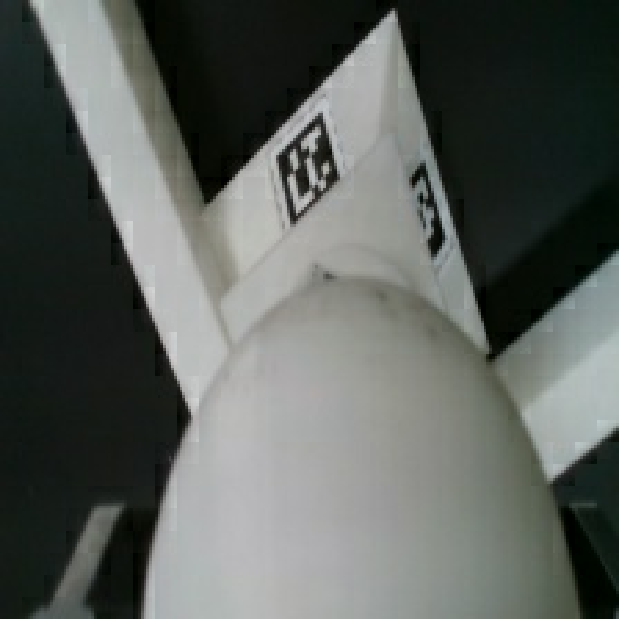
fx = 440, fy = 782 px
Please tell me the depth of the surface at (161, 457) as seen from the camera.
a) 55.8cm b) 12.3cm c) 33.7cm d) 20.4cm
d
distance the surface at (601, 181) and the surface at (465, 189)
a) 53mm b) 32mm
a
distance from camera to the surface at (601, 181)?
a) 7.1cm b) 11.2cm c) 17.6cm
c
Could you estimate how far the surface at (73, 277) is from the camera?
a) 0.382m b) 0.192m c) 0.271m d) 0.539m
b
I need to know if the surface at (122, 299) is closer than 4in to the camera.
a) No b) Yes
a
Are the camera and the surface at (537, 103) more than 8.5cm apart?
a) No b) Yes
b
